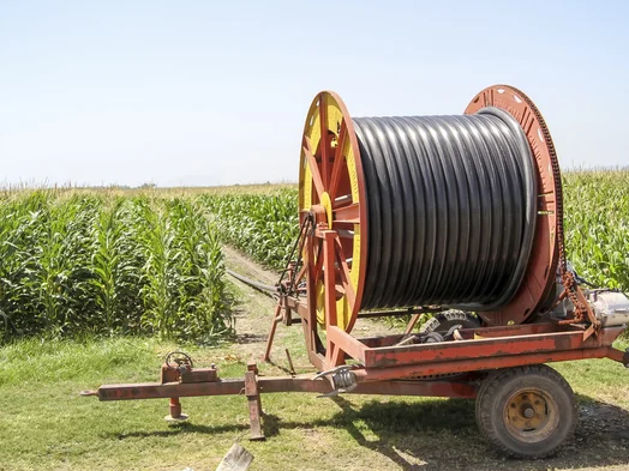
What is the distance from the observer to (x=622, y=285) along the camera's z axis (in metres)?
10.0

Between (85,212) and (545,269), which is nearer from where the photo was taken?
(545,269)

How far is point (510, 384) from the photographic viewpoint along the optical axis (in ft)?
19.6

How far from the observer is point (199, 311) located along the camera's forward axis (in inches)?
428

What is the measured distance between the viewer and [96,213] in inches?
511

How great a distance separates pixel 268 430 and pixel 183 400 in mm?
1220

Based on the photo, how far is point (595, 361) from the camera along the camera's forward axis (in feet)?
29.1

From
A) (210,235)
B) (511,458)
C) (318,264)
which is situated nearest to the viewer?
(511,458)

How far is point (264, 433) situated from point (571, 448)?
2626 millimetres

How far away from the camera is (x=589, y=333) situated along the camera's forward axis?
19.4 ft

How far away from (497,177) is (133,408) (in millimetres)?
4128

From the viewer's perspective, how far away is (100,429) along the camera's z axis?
667 centimetres

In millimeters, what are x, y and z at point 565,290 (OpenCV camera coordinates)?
(2112, 464, 6213)

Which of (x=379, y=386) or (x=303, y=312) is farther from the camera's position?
(x=303, y=312)

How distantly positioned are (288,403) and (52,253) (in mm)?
4823

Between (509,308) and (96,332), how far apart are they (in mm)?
6321

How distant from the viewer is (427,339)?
6.35 metres

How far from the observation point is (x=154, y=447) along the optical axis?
629 cm

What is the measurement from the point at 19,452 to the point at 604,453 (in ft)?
15.9

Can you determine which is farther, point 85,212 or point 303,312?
point 85,212

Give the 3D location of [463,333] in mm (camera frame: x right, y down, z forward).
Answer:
(1288, 848, 6369)

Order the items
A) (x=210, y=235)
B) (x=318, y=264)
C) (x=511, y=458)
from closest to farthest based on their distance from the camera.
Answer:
(x=511, y=458)
(x=318, y=264)
(x=210, y=235)

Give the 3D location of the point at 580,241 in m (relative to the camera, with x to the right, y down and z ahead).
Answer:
(4.06, 0.09, 11.29)
